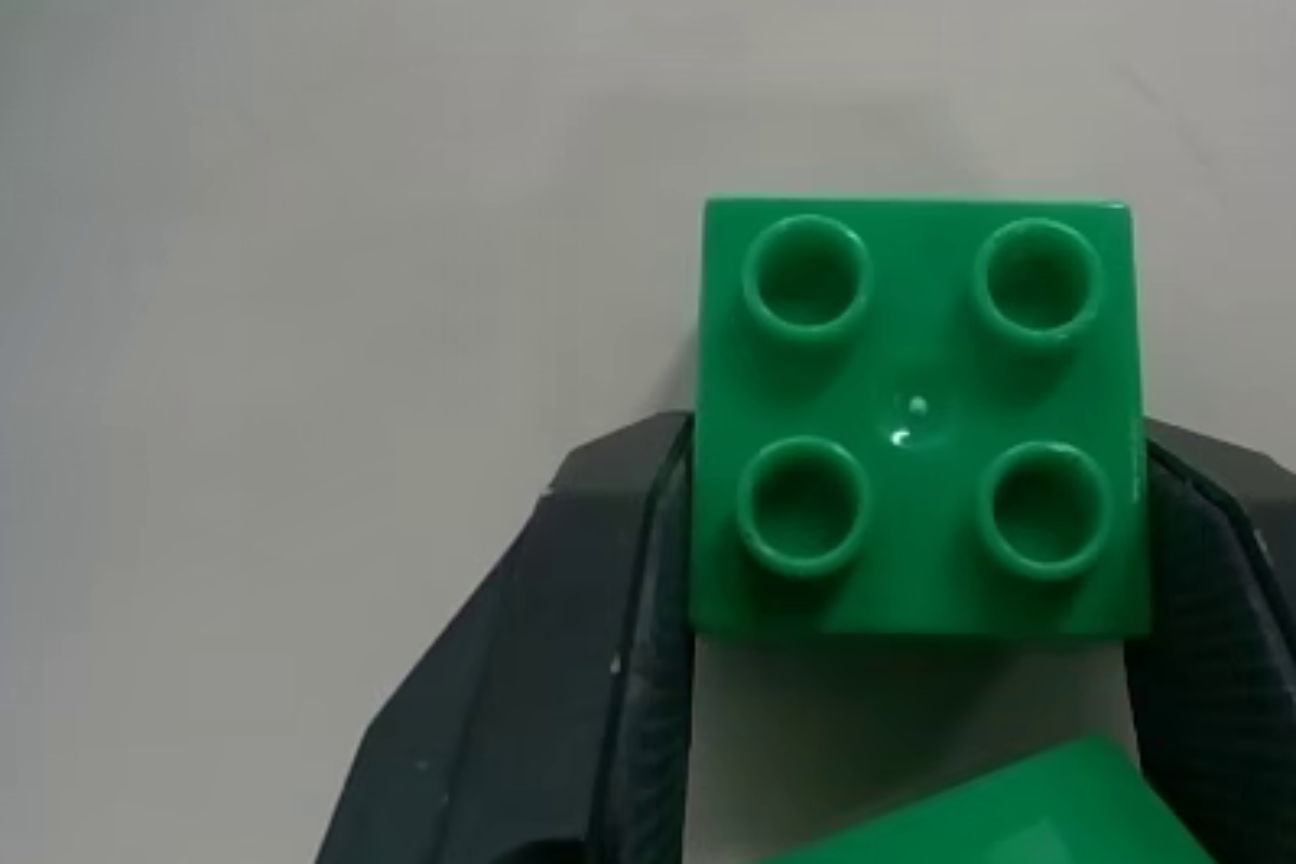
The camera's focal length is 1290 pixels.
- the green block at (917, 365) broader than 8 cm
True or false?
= False
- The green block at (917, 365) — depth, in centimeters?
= 9.1
